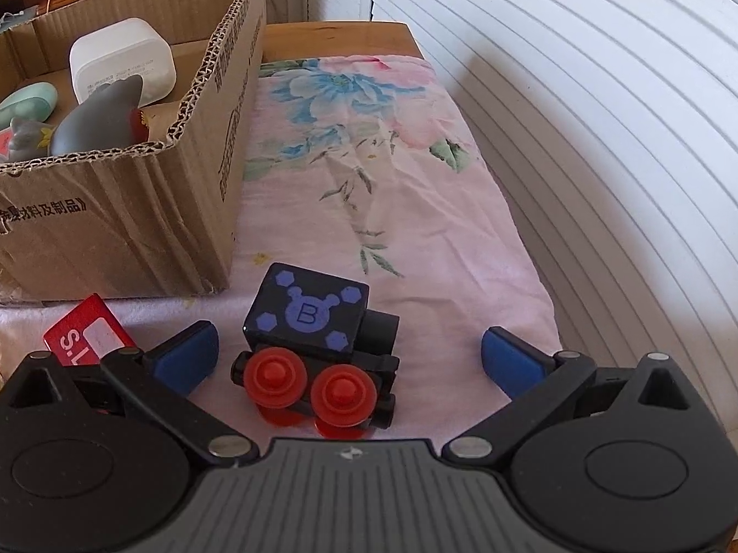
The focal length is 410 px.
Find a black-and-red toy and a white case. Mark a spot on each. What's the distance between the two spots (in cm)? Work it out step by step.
Black-and-red toy: pixel (320, 359), depth ≈ 12.2 cm
White case: pixel (125, 49), depth ≈ 18.8 cm
Difference in the image plane ≈ 18.5 cm
Depth difference = 18.8 − 12.2 = 6.6 cm
Distance = √(difference in the image plane² + depth difference²) = √(18.5² + 6.6²) = 19.6 cm
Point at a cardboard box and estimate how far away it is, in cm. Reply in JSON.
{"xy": [140, 220], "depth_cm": 11.7}
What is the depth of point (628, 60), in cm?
21.3
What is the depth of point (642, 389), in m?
0.062
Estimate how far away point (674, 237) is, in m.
0.210
